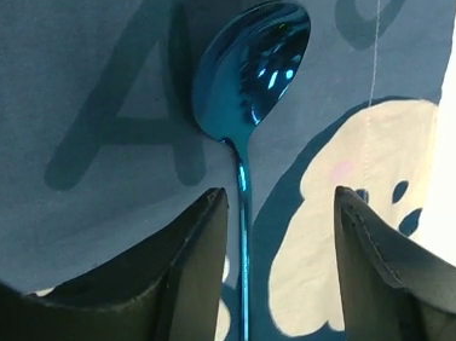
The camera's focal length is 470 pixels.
Gripper pointing at the shiny blue metal spoon with under 0.02 metres of offset from its axis? (Y/N)
=> N
What is the remaining forward travel for the fingers to reach the shiny blue metal spoon? Report lengths in metres.
=> 0.022
